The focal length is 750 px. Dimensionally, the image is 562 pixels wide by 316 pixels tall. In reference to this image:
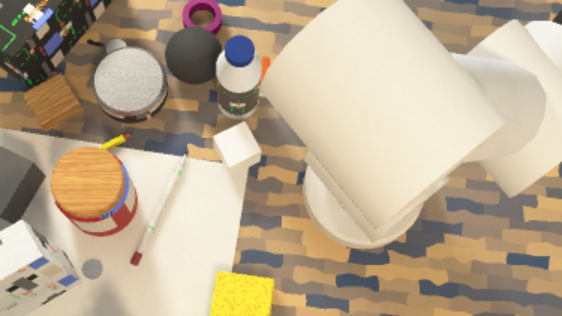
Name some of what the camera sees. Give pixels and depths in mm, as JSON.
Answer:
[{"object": "box", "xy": [3, 277], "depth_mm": 642}]

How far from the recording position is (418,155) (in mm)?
410

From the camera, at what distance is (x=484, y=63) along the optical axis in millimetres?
535

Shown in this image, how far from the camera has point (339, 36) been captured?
16.60 inches

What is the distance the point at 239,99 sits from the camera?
2.716ft

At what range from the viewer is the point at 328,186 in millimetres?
776

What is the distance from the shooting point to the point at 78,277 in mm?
817

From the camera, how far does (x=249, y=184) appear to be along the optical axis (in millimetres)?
871

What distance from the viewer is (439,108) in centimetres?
41.4
